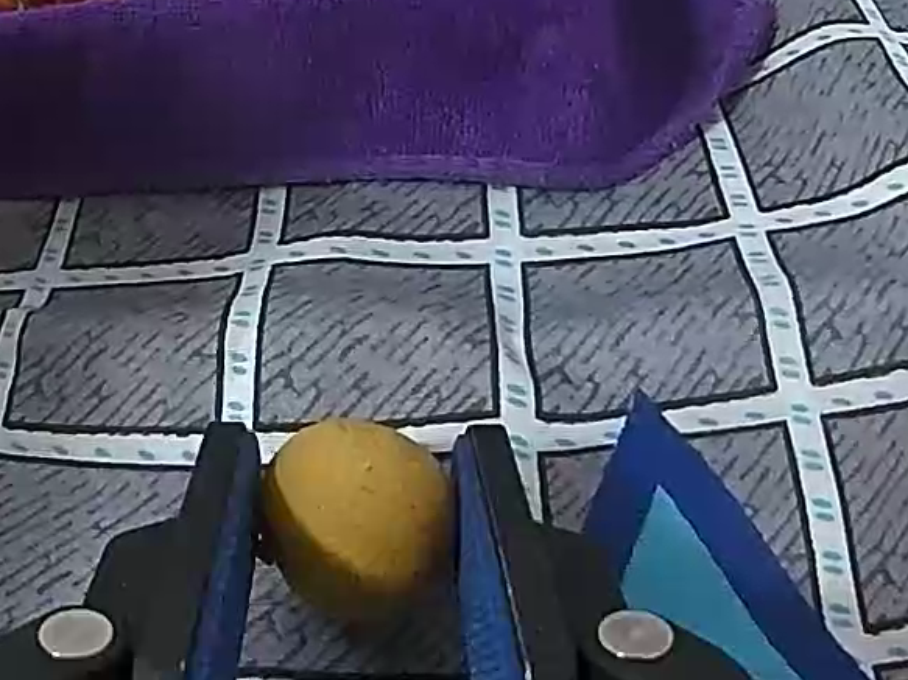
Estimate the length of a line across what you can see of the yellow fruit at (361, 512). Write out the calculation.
Real size ≈ 2.3 cm
Edges: (306, 603), (407, 438)
Size in pixels = sqrt((407 - 306)^2 + (603 - 438)^2) = 193 px
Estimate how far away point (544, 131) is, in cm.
16.4
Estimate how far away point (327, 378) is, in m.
0.147
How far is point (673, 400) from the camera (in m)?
0.134
